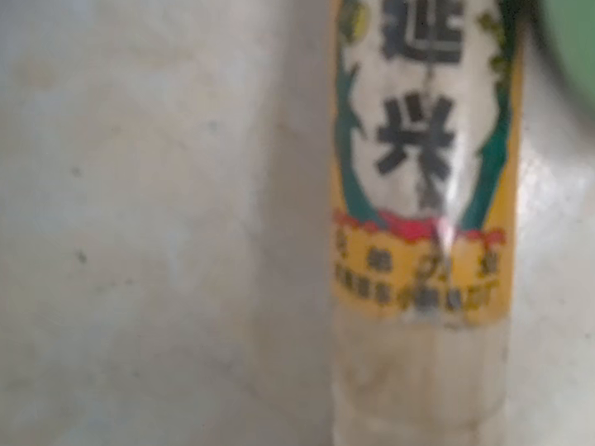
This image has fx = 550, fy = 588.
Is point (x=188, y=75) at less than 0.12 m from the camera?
yep

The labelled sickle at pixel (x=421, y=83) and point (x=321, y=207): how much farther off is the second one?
about 0.025 m

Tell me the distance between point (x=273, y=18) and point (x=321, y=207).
about 0.026 m

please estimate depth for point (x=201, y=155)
about 0.079 m

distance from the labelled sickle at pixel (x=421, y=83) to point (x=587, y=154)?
about 0.039 m

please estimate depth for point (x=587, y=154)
about 0.079 m

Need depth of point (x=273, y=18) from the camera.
about 0.073 m

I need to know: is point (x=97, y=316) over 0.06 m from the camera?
yep

